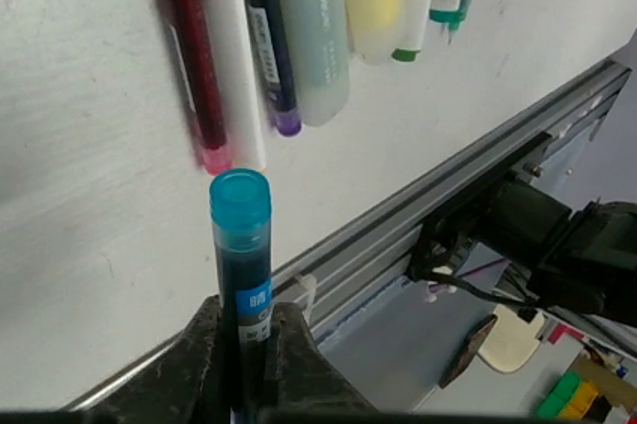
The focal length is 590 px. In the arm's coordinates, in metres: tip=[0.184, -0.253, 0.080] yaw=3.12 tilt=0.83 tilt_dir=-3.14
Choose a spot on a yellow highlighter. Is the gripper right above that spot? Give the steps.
Yellow highlighter: at (384, 5)
Spot straight below the gripper: (101, 192)
Offset right in the image ~ 0.114 m
Offset up in the image ~ 0.022 m
Image right, in the arm's axes = (cos(yaw), sin(yaw)) = (cos(3.12), sin(3.12)) = (-1.000, 0.022)
Image up, in the arm's axes = (-sin(yaw), cos(yaw)) = (-0.022, -1.000)
Move = offset right * image right + offset up * image up = 0.114 * (-1.000, 0.022) + 0.022 * (-0.022, -1.000) = (-0.114, -0.019) m
New position = tip + move = (0.184, -0.253) + (-0.114, -0.019) = (0.070, -0.272) m
Distance to move = sqrt((-0.114)**2 + (-0.019)**2) = 0.116 m
Lined up (within 0.02 m)? 0.116 >= 0.02, so no
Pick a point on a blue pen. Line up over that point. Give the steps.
Blue pen: at (240, 203)
Spot straight below the gripper: (101, 192)
Offset right in the image ~ -0.014 m (measured in the arm's xy plane; from this camera angle, the point appears right of the landing spot)
Offset up in the image ~ 0.059 m
Image right, in the arm's axes = (cos(yaw), sin(yaw)) = (cos(3.12), sin(3.12)) = (-1.000, 0.022)
Image up, in the arm's axes = (-sin(yaw), cos(yaw)) = (-0.022, -1.000)
Move = offset right * image right + offset up * image up = -0.014 * (-1.000, 0.022) + 0.059 * (-0.022, -1.000) = (0.013, -0.059) m
New position = tip + move = (0.184, -0.253) + (0.013, -0.059) = (0.197, -0.312) m
Distance to move = sqrt(0.013**2 + (-0.059)**2) = 0.060 m
Already lined up (within 0.02 m)? 0.060 >= 0.02, so no
